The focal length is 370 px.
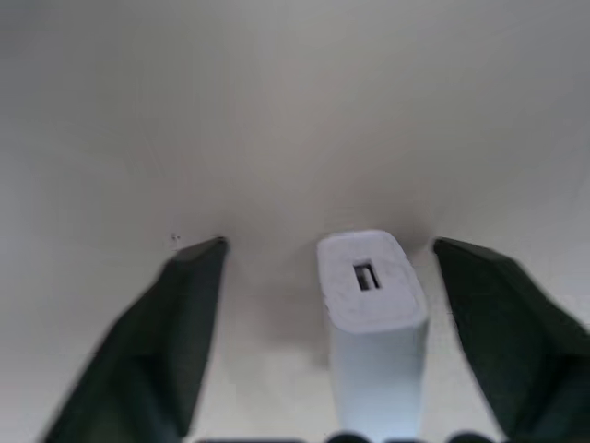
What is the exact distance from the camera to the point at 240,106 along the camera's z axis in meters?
0.09

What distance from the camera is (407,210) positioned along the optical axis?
101mm

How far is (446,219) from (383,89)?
0.04 m

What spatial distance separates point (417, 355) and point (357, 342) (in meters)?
0.01

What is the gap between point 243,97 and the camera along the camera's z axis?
0.277ft

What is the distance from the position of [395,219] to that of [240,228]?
0.04 metres

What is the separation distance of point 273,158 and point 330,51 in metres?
0.03

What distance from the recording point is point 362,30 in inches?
3.11

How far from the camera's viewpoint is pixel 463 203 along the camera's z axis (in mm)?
101

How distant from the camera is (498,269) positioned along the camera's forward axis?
76 millimetres

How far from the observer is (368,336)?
0.258 feet

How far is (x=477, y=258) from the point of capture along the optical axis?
0.08 metres

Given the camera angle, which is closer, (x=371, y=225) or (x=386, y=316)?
(x=386, y=316)

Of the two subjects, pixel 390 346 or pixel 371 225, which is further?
pixel 371 225

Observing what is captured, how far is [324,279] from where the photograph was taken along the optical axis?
3.54 inches

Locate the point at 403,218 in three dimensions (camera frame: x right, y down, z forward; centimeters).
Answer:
(3.0, -0.1, 10.2)

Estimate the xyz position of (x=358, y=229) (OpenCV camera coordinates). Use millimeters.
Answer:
(18, 2, 103)

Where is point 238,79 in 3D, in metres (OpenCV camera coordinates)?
(-0.013, -0.033, 0.083)

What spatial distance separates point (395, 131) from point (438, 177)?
0.060 feet

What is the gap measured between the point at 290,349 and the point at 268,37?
95 millimetres
